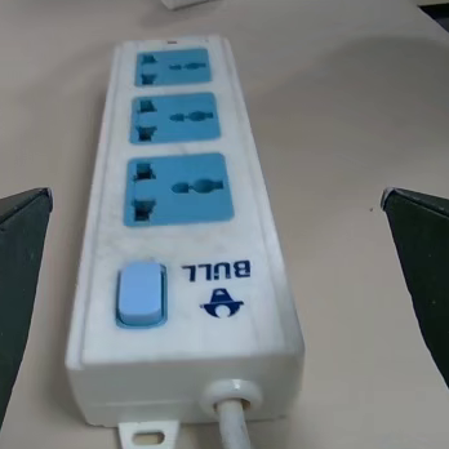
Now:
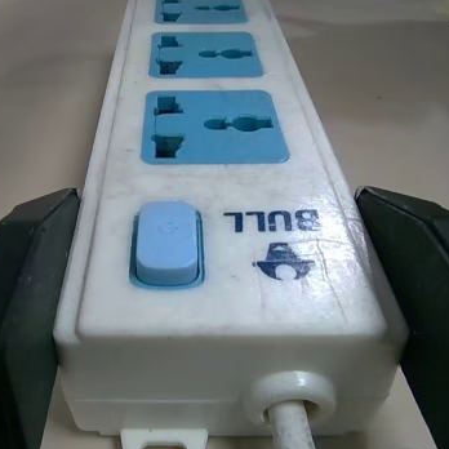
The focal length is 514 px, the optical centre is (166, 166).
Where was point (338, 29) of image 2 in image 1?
[317, 60]
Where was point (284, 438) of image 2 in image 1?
[225, 425]
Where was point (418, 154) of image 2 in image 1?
[370, 189]
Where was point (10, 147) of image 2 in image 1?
[32, 188]
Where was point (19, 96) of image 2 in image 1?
[38, 137]
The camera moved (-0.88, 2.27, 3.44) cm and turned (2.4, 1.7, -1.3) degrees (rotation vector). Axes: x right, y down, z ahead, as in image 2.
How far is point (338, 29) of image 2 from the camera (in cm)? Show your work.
Same point in image 1: (317, 60)
Lens distortion: small
Without the rotation = (317, 60) rotated by (-2.4, -1.7, 1.3) degrees = (302, 86)
Disparity in y = 86 - 29 = 57 px
Pixels from centre = 86 - 166 = -80 px
Depth = (focal length × move down - pixels from centre × move ahead) / disparity = (514 × 2.27 - (-80) × 3.44) / 57 = (1166.78 - (-275.2)) / 57 = 1441.98 / 57 = 25.3 cm
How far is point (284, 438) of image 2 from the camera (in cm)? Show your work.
Same point in image 1: (225, 425)
Lens distortion: small
Without the rotation = (225, 425) rotated by (-2.4, -1.7, 1.3) degrees = (204, 453)
Disparity in x = 204 - 284 = -80 px
Pixels from centre = 204 - 166 = 38 px
Depth = (focal length × move right - pixels from centre × move ahead) / disparity = (514 × (-0.88) - 38 × 3.44) / (-80) = (-452.32 - 130.72) / (-80) = -583.04 / (-80) = 7.3 cm
